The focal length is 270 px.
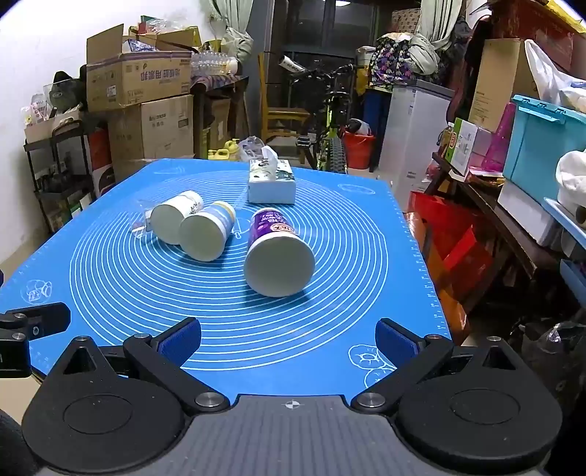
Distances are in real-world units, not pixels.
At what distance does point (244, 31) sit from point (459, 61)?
1556 millimetres

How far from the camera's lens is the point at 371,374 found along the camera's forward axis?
0.245 metres

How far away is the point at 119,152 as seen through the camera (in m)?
1.000

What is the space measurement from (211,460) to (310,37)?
3.324 m

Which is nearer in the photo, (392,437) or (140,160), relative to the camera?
(392,437)

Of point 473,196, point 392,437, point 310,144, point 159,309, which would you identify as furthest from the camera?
point 310,144

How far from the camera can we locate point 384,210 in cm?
54.9

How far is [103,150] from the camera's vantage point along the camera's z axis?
98.8 centimetres

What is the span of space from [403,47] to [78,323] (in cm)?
232.8

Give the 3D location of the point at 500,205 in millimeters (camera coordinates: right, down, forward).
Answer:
(657, -164, 673)

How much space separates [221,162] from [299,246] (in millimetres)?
538

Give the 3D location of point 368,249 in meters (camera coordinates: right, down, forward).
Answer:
(0.120, -0.013, 0.425)

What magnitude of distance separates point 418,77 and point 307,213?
6.004ft

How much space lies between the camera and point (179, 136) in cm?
117.2

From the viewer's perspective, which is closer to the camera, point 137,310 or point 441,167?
point 137,310

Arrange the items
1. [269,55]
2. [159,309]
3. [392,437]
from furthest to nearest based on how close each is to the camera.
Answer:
[269,55] → [159,309] → [392,437]

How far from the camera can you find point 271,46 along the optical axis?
77.43 inches

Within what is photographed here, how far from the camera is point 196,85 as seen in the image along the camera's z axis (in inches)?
43.98

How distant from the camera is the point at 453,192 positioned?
1.146 m

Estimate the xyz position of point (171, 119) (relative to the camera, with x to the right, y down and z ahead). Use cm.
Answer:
(-56.4, -64.0, 106.1)

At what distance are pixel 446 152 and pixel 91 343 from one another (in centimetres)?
131.8

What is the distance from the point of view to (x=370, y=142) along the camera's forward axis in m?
2.030

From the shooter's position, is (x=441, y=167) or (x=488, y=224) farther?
(x=441, y=167)
